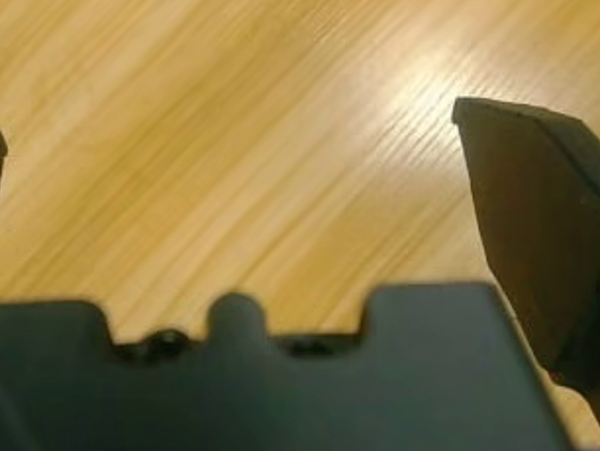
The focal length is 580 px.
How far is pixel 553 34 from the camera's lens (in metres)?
0.309

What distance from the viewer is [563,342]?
0.304ft

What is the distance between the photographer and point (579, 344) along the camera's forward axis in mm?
91

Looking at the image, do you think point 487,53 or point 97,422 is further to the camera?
point 487,53

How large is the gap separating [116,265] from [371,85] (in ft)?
0.523

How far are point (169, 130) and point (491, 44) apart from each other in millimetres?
172

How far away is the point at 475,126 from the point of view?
0.120 meters

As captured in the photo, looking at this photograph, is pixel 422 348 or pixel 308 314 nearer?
pixel 422 348

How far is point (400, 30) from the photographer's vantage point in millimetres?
303

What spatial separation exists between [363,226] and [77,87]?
0.537 feet

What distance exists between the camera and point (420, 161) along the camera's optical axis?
302 millimetres

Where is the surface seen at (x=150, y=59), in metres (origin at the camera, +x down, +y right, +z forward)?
(-0.086, -0.078, 0.291)

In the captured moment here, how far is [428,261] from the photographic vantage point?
30.1 cm

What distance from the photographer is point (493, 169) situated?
114 mm

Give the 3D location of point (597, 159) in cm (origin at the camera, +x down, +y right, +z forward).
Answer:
(-1.0, 4.4, 9.1)

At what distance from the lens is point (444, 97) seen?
30.4cm

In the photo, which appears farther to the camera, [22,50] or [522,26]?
[522,26]

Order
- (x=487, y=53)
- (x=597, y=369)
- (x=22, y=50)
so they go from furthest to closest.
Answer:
(x=487, y=53) → (x=22, y=50) → (x=597, y=369)

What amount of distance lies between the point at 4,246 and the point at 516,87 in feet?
0.896

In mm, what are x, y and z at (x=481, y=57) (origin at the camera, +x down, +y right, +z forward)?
(-87, 93, 306)

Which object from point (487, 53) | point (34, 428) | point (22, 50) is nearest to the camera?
point (34, 428)

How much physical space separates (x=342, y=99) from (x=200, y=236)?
0.331ft

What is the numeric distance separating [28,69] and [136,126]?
6.5 centimetres
